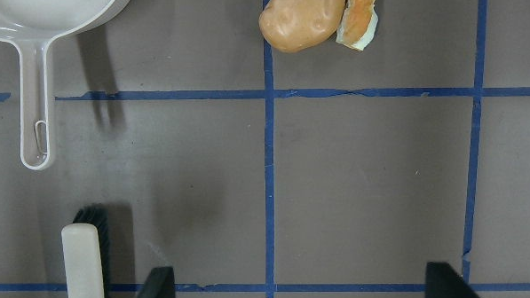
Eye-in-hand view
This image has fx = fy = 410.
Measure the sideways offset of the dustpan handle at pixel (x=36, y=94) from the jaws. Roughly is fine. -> It comes to 24 cm to the left.
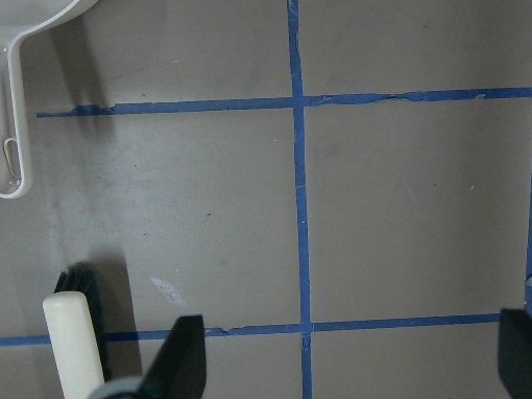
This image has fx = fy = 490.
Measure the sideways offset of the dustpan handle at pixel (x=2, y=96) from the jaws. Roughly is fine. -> It comes to 26 cm to the left.
